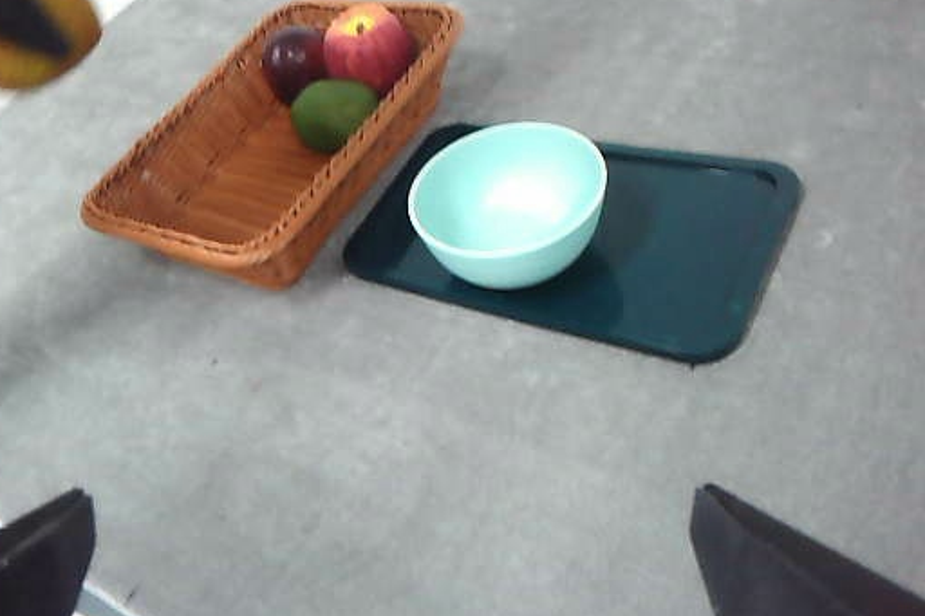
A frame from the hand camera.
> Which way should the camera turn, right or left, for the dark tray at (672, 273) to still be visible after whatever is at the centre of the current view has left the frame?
right
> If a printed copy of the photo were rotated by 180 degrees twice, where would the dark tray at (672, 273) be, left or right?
right
